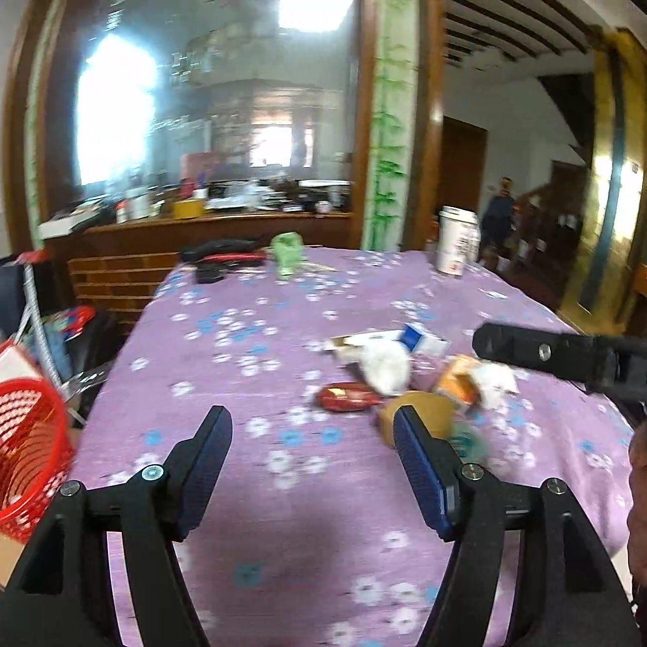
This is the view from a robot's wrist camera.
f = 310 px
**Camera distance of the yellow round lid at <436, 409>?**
27.2 centimeters

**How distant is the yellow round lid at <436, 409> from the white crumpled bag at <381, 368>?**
7.6 centimeters

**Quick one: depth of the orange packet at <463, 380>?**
33.9 centimeters

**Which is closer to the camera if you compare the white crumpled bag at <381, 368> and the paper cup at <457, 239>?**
the white crumpled bag

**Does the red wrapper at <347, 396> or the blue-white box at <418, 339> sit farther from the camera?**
the blue-white box

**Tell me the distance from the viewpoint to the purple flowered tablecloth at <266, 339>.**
44.1 centimeters

